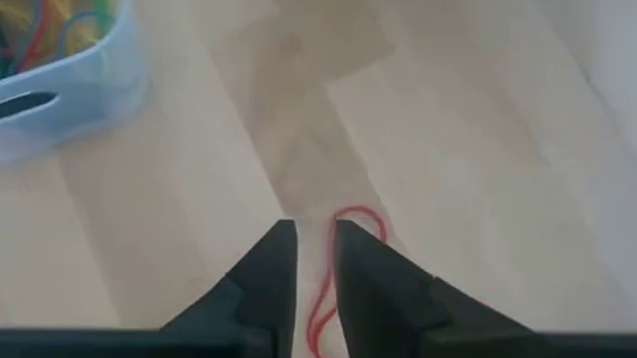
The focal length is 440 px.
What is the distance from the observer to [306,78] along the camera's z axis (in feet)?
0.795

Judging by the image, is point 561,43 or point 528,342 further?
point 561,43

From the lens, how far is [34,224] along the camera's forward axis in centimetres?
20.1

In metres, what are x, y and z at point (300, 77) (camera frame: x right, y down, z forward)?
(-0.011, -0.055, 0.242)

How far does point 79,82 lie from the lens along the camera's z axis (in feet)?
0.586

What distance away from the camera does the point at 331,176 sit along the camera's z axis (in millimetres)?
232

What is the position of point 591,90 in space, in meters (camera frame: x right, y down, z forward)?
(0.153, -0.050, 0.269)

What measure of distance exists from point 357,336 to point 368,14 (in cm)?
21.2

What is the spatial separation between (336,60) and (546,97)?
4.71 inches

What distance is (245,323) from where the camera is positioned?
59 millimetres

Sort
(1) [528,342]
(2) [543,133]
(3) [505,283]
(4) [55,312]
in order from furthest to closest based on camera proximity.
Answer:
(2) [543,133] → (3) [505,283] → (4) [55,312] → (1) [528,342]

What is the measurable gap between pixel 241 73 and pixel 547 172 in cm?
17.3

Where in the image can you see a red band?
(323, 323)

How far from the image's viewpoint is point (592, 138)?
0.859 ft

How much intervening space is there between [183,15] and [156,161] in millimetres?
85

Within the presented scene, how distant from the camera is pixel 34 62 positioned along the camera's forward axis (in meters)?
0.200

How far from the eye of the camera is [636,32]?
283mm

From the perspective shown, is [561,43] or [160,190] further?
[561,43]
